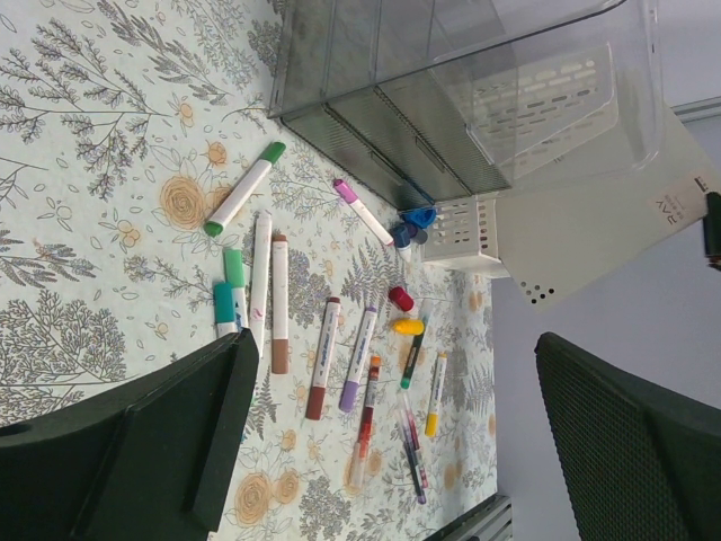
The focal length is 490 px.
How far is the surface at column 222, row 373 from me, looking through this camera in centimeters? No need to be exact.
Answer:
roughly 12 centimeters
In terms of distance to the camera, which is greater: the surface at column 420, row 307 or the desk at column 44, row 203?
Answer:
the surface at column 420, row 307
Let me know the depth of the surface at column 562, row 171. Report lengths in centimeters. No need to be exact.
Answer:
roughly 52 centimeters
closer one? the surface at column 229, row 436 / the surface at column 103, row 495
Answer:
the surface at column 103, row 495
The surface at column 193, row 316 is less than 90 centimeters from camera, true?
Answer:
yep
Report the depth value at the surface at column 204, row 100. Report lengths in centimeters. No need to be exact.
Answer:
roughly 39 centimeters
